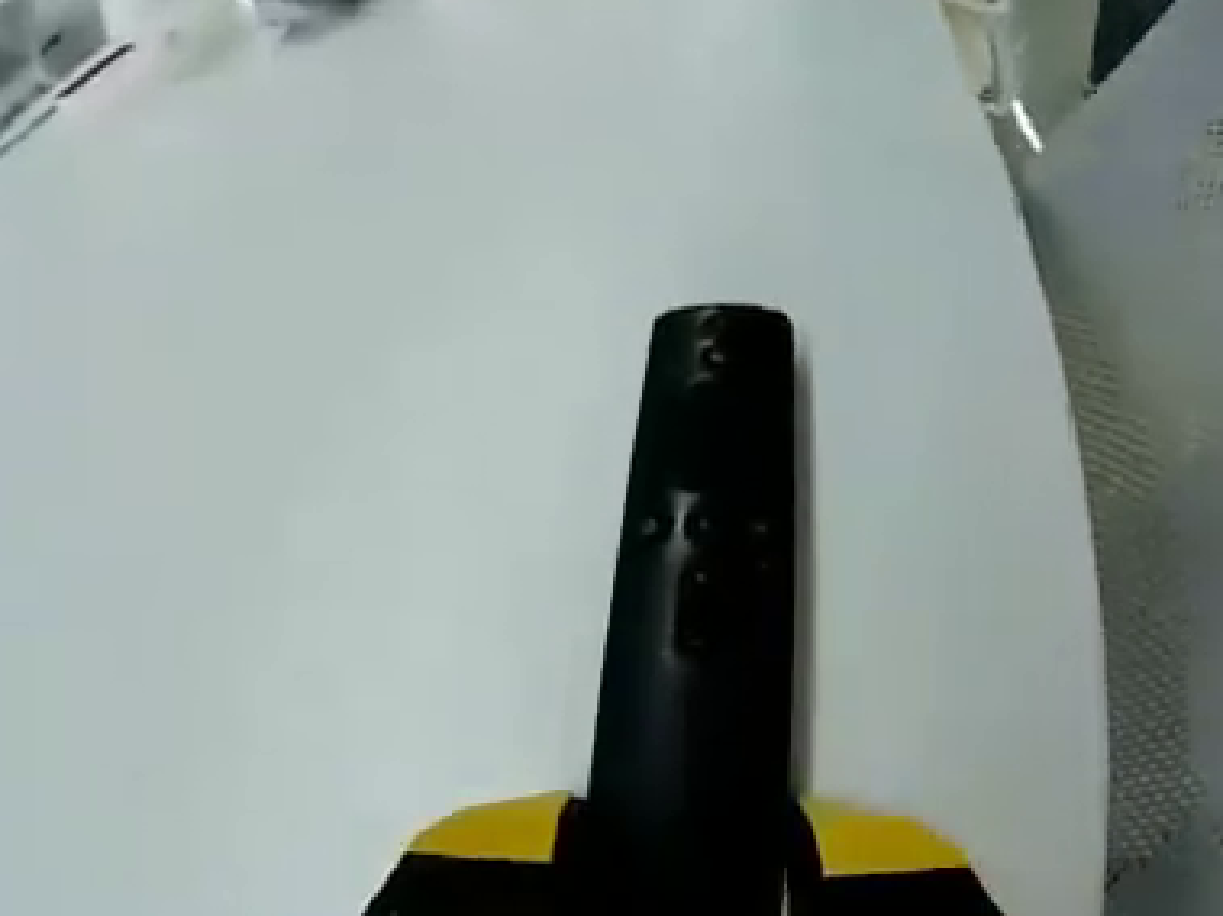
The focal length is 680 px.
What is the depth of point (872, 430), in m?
0.172
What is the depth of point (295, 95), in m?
0.310
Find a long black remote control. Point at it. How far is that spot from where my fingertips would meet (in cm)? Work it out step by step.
Where the fingertips would meet: at (682, 722), depth ~ 12.4 cm
Long black remote control: at (692, 782), depth ~ 10.3 cm
Forward = object depth - fingertip depth = 10.3 - 12.4 = -2.1 cm
Right of the fingertips ~ 0.2 cm
Down from the fingertips ~ 0.2 cm
Total distance = sqrt(forward**2 + right**2 + down**2) = sqrt((-2.1)**2 + 0.2**2 + 0.2**2) = 2.1 cm
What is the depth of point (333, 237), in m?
0.224
